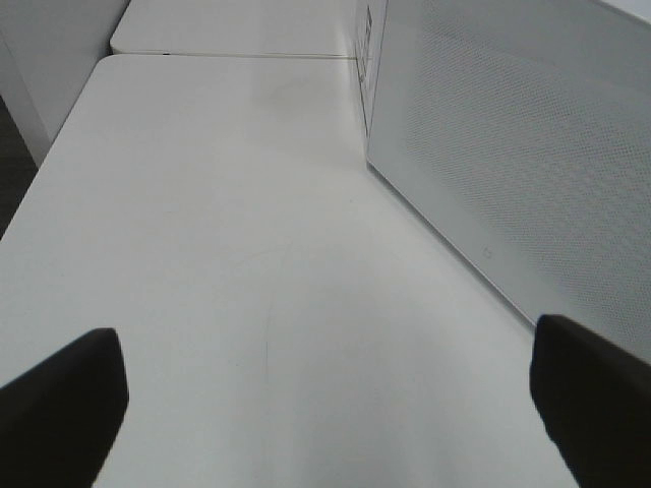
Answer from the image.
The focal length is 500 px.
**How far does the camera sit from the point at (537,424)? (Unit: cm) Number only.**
36.7

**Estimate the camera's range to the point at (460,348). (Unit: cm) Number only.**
40.7

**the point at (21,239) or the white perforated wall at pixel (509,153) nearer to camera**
white perforated wall at pixel (509,153)

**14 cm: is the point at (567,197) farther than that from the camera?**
yes

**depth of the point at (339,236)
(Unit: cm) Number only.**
48.5

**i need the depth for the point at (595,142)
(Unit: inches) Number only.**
12.0

